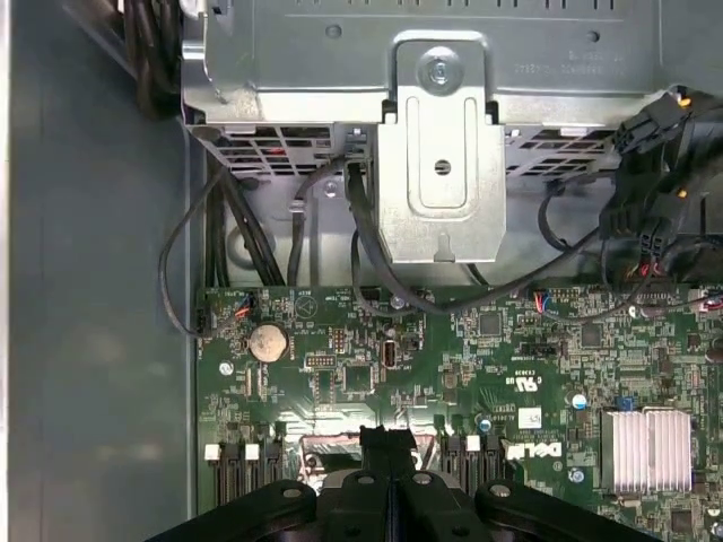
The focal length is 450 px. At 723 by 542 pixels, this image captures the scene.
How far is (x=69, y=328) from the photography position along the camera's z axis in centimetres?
13.8

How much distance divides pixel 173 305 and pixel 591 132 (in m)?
0.206

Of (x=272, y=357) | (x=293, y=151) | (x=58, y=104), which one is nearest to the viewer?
(x=58, y=104)

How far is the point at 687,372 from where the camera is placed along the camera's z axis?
25.6 cm

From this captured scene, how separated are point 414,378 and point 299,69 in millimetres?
167

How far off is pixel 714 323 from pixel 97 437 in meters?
0.315

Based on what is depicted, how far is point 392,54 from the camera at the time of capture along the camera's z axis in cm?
17.0

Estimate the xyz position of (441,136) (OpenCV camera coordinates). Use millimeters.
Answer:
(30, -53, 169)

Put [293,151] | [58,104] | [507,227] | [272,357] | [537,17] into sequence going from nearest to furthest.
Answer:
[58,104] < [537,17] < [293,151] < [272,357] < [507,227]

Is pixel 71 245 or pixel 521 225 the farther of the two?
pixel 521 225

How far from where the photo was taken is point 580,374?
0.832 ft

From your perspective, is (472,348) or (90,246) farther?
(472,348)

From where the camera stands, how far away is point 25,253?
119 mm

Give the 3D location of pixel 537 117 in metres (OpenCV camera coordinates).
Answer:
(0.069, -0.062, 0.174)

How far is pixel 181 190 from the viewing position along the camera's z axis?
0.233m

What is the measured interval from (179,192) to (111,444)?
125mm

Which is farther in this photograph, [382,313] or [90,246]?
[382,313]

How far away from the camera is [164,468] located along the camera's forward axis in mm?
209

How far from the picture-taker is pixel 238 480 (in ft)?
0.795

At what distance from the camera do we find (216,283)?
262mm

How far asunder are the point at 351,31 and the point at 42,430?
0.168 m

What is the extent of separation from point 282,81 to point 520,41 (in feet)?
0.304

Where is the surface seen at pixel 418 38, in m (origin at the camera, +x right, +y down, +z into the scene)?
(0.022, -0.091, 0.170)
